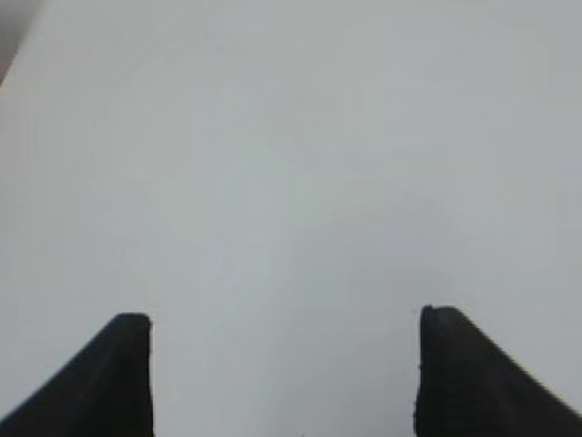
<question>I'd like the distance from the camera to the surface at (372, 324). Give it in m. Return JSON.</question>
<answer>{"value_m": 0.379}</answer>
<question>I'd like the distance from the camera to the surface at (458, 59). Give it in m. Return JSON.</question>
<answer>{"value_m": 0.505}</answer>
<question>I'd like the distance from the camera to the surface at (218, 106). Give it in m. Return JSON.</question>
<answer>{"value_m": 0.470}</answer>
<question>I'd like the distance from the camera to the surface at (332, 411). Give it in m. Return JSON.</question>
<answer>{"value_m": 0.350}</answer>
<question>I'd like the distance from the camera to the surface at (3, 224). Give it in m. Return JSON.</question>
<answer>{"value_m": 0.409}</answer>
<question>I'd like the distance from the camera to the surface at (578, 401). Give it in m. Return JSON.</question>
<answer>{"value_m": 0.356}</answer>
